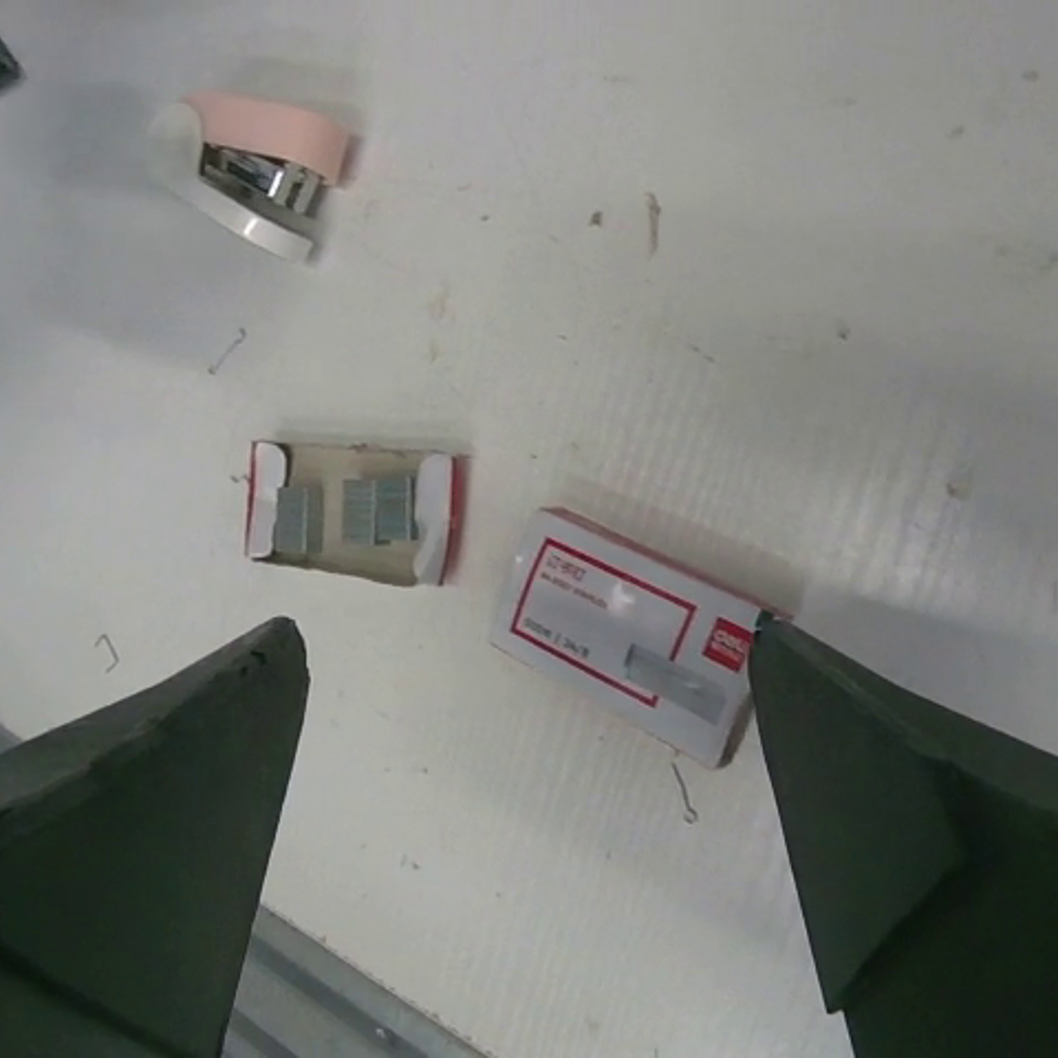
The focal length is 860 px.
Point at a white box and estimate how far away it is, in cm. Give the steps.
Pixel: (605, 616)
Endpoints: (600, 699), (669, 561)
Apparent span = √((669 - 600)² + (699 - 561)²) = 154 px
Real span ≈ 3.8 cm
Distance = focal length × real span / apparent span = 860 × 3.8 / 154 = 21.2 cm
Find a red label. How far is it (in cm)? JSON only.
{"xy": [726, 649], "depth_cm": 19.5}
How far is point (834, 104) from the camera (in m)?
0.197
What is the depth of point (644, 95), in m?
0.220
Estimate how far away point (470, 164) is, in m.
0.245
